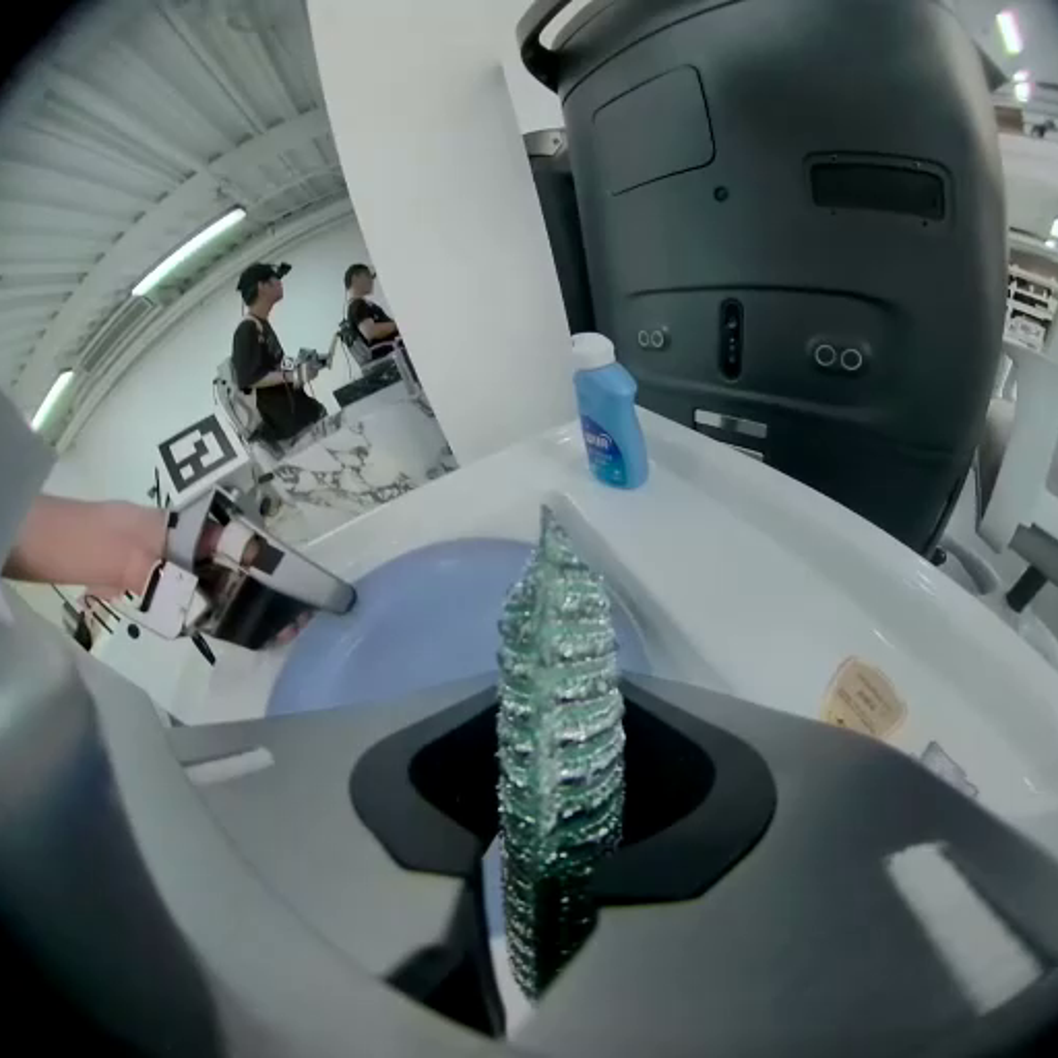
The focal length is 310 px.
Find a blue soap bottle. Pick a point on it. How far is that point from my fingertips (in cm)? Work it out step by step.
Where the fingertips would meet: pixel (556, 665), depth ≈ 10.7 cm
Blue soap bottle: pixel (606, 391), depth ≈ 19.7 cm
Ahead = object depth - fingertip depth = 19.7 - 10.7 = 9.0 cm
Right of the fingertips ≈ 2.7 cm
Down from the fingertips ≈ -13.7 cm
Straight-line distance = sqrt(ahead^2 + right^2 + down^2) = sqrt(9.0^2 + 2.7^2 + (-13.7)^2) = 16.6 cm
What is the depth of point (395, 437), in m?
0.674
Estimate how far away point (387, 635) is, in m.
0.199
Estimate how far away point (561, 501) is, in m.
0.266
